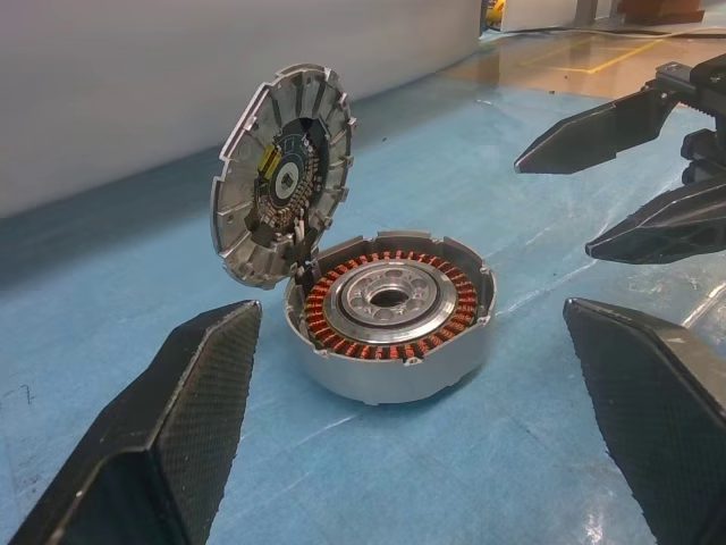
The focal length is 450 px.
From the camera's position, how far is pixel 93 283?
30.6 centimetres

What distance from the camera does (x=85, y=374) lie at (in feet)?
0.76

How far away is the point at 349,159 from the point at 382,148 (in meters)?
0.26

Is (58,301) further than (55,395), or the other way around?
(58,301)

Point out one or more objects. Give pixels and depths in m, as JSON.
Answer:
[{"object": "lid", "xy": [284, 170], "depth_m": 0.184}]

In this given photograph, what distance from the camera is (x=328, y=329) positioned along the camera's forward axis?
195 mm

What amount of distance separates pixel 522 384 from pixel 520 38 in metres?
0.95

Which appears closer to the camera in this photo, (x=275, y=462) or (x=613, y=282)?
(x=275, y=462)

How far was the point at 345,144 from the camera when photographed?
0.697 ft

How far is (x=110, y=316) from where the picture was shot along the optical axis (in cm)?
27.2

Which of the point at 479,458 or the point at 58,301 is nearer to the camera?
the point at 479,458

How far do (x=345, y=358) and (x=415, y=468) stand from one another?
49 mm

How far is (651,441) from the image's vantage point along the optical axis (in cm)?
7.4

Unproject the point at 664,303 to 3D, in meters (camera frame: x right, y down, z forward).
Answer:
(0.154, 0.014, 0.227)

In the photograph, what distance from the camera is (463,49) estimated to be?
0.79 metres

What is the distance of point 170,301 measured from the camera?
0.910ft

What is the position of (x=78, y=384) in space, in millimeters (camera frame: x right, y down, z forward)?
(-147, 56, 226)

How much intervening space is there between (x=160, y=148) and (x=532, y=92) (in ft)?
1.53
